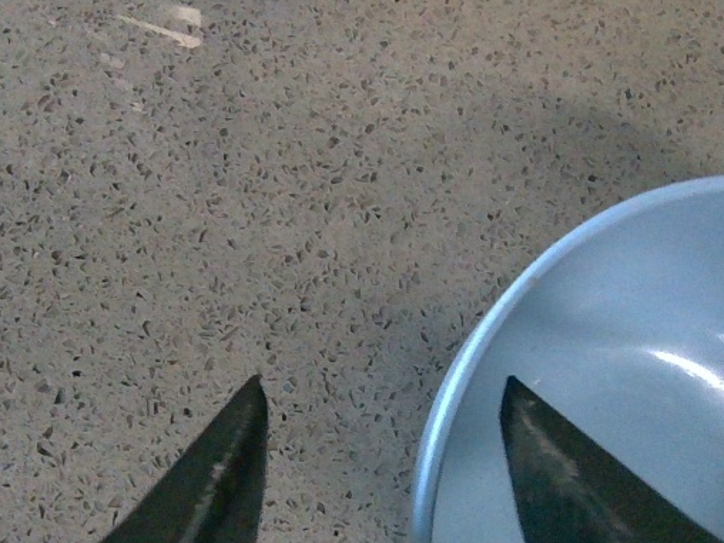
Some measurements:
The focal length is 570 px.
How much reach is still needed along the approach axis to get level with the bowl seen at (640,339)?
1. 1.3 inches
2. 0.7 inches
1.

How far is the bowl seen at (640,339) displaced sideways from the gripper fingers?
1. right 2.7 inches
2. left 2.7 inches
1.

